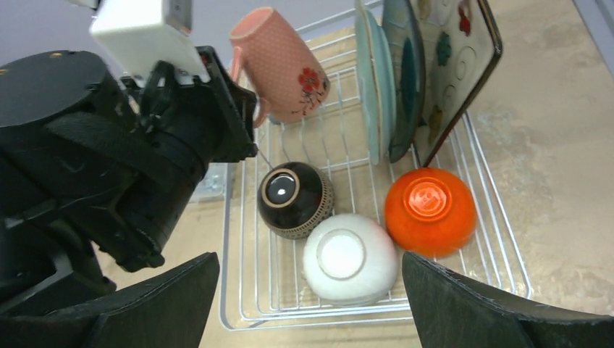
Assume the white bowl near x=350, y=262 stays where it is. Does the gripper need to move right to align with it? Yes
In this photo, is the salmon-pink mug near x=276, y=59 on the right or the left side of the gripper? Left
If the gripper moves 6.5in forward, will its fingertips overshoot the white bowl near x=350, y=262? Yes
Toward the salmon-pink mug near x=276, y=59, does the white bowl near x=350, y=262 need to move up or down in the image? Up
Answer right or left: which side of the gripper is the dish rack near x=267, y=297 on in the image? Left
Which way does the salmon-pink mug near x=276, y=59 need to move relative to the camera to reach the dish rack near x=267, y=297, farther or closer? Farther
